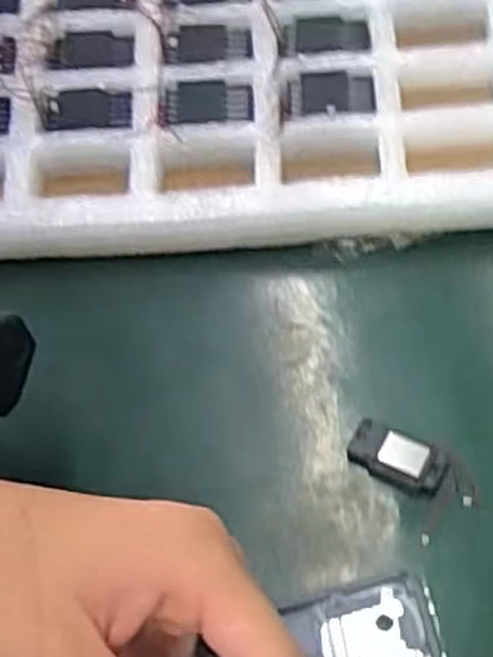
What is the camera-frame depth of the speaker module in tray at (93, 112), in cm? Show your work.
Opposite edges: (46, 111), (132, 108)
Actual size across the view ≈ 3.9 cm
Size in pixels = √((132 − 46)² + (111 − 108)²) = 86 px
Focal length ≈ 870 px
Depth = focal length × actual size / size in pixels = 870 × 3.9 / 86 = 39.5 cm
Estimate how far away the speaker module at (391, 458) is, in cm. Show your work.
Opposite edges: (351, 436), (444, 482)
Actual size across the view ≈ 4.2 cm
Size in pixels = √((444 − 351)² + (482 − 436)²) = 104 px
Depth = focal length × actual size / size in pixels = 870 × 4.2 / 104 = 35.1 cm
